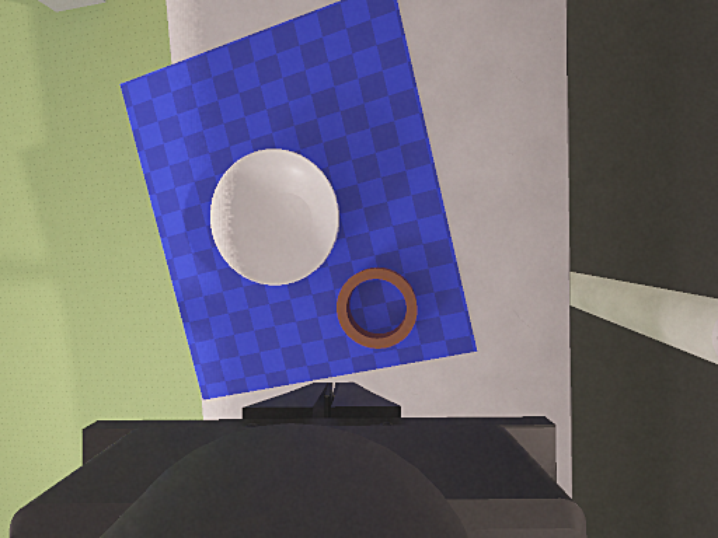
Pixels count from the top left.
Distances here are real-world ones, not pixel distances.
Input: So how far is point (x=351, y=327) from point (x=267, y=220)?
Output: 18.4 cm
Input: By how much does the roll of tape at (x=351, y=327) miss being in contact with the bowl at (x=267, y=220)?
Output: 3.8 cm
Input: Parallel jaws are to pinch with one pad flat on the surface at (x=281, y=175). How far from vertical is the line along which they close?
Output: 29 deg
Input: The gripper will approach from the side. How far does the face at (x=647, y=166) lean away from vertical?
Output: 0 deg
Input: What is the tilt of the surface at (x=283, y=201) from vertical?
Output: 89 deg
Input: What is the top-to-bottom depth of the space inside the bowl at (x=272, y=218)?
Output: 4.5 cm
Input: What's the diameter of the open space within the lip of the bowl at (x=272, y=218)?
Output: 16.2 cm
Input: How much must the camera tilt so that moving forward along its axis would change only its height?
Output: 10 deg
